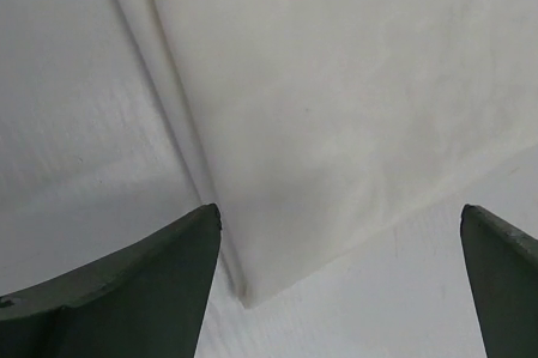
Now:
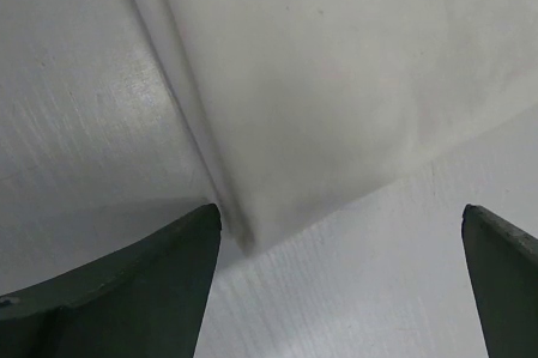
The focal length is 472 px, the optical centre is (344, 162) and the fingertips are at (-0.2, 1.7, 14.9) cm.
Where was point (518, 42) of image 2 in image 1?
[469, 124]
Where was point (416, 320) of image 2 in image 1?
out of view
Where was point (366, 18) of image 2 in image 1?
[342, 111]
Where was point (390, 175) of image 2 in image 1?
[363, 238]
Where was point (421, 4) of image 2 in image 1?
[387, 97]
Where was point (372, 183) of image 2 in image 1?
[349, 245]
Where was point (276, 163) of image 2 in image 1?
[269, 228]
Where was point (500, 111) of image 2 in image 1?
[454, 183]
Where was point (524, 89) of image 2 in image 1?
[475, 163]
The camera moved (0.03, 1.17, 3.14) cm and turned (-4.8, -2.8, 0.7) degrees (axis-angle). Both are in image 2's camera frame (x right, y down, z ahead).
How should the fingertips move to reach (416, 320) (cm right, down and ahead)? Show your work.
Same point in image 1: out of view, so can't triangulate
Depth ≈ 20.7 cm
Right of the camera = (x - centre x) × depth / focal length = (416 - 344) × 20.7 / 472 = 3.2 cm
Down from the camera = (y - centre y) × depth / focal length = (320 - 162) × 20.7 / 472 = 6.9 cm
Offset = (right, down, depth) - fingertips = (3.2, 6.9, 20.7) - (-0.2, 1.7, 14.9) = (3.4, 5.2, 5.8) cm
Would closing now pinch that exact spot? no
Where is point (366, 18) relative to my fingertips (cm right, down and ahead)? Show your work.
Same point in image 1: (342, 111)
Lens distortion: small
With the camera's turn undone = (342, 111) rotated by (4.8, 2.8, -0.7) degrees = (364, 70)
Shift in y = 70 - 18 = 52 px
Pixels from centre = 70 - 162 = -92 px
Depth = (focal length × move down - pixels from centre × move ahead) / shift = (472 × 1.17 - (-92) × 3.14) / 52 = (552.24 - (-288.88)) / 52 = 841.12 / 52 = 16.2 cm
Right of the camera = (x - centre x) × depth / focal length = (366 - 344) × 16.2 / 472 = 0.8 cm
Down from the camera = (y - centre y) × depth / focal length = (18 - 162) × 16.2 / 472 = -4.9 cm
Offset = (right, down, depth) - fingertips = (0.8, -4.9, 16.2) - (-0.2, 1.7, 14.9) = (1.0, -6.6, 1.3) cm
Would closing now pinch that exact spot? no
